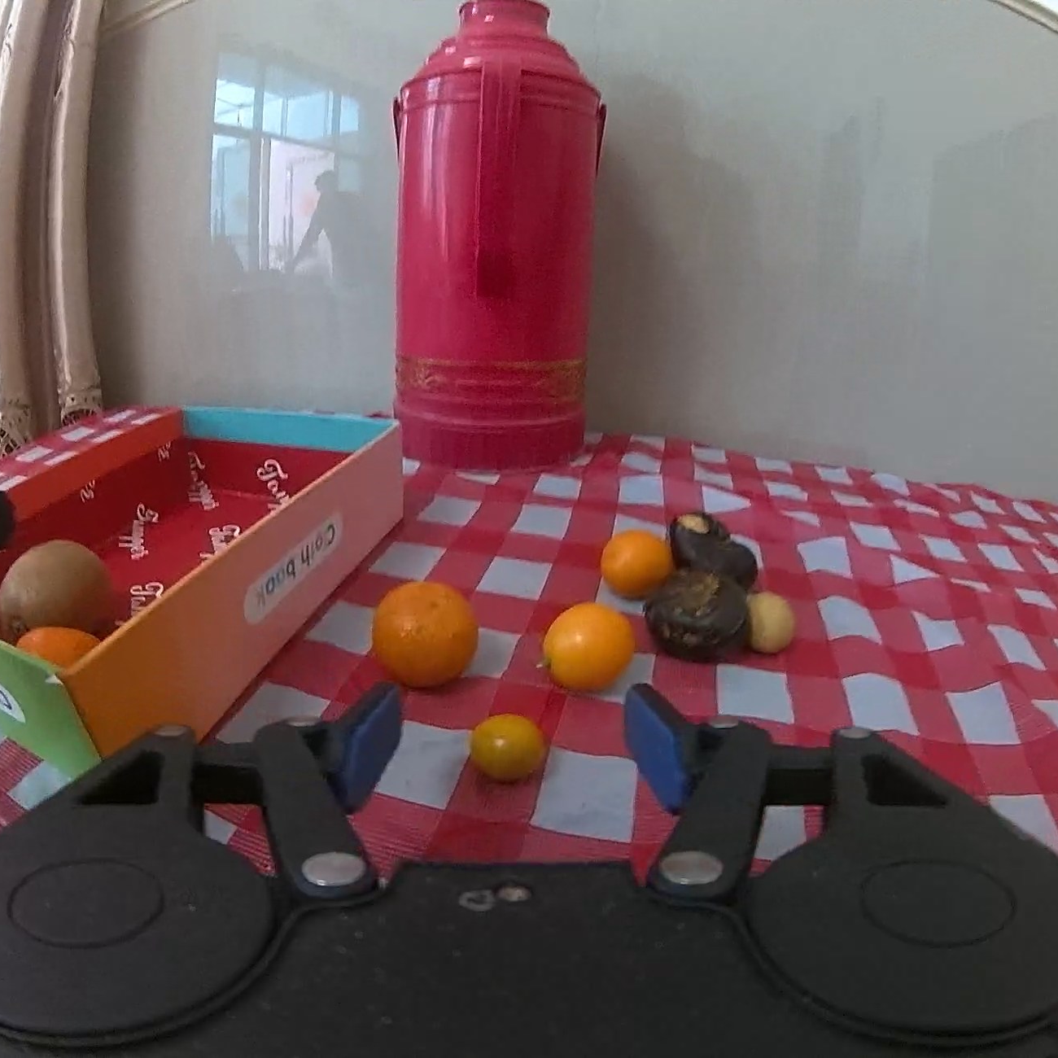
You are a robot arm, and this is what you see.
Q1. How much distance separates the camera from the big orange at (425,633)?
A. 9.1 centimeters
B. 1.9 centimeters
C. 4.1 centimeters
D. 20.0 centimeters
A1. D

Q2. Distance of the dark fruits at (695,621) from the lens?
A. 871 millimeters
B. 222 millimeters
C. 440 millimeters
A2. B

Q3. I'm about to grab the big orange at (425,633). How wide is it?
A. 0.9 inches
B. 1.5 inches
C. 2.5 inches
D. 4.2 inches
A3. B

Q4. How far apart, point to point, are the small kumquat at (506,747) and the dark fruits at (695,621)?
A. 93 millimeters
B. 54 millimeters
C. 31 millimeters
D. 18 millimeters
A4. A

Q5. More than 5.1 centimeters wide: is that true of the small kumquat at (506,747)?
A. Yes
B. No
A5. B

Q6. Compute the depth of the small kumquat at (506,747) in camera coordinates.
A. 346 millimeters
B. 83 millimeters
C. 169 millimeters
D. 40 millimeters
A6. C

